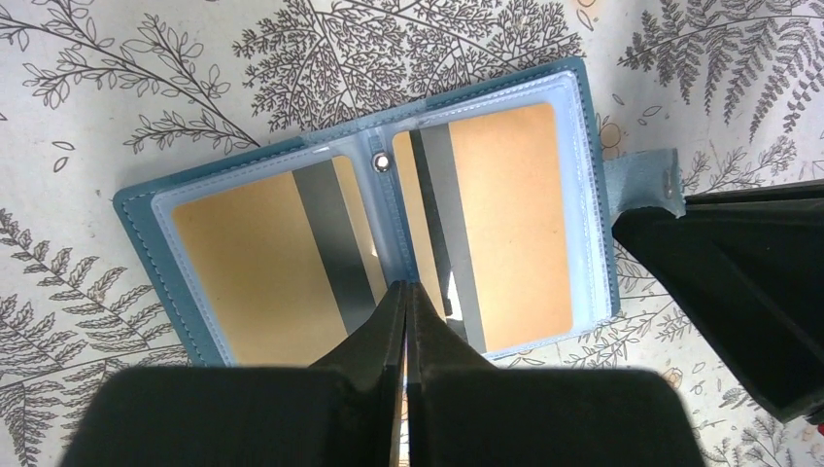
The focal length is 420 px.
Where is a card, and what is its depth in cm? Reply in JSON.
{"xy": [276, 235], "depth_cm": 13.0}
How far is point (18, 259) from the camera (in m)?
0.120
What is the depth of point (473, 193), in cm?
14.1
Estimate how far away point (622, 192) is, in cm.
16.0
